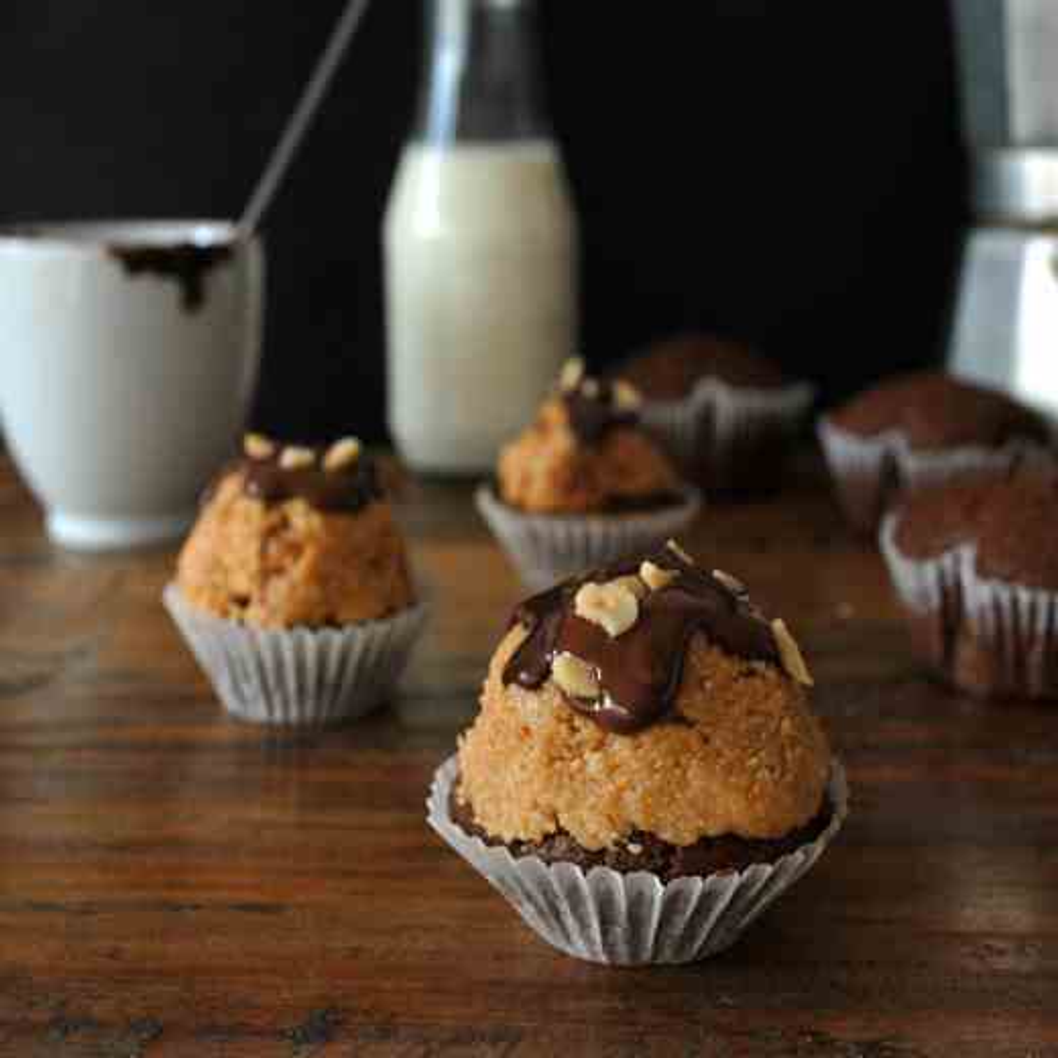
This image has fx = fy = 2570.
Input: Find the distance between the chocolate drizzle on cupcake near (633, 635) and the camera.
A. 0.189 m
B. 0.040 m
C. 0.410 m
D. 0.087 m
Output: C
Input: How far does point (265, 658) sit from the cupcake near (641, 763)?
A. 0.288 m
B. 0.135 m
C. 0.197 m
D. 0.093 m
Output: B
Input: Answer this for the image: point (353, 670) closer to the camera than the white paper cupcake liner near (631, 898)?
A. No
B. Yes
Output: A
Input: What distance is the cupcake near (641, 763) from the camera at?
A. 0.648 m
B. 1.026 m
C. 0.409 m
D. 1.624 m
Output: C
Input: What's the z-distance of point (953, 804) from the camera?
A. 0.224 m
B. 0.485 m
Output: B
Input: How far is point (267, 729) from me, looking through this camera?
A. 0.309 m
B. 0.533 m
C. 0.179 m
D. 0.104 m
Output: B
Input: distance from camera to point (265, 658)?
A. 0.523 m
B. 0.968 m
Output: A
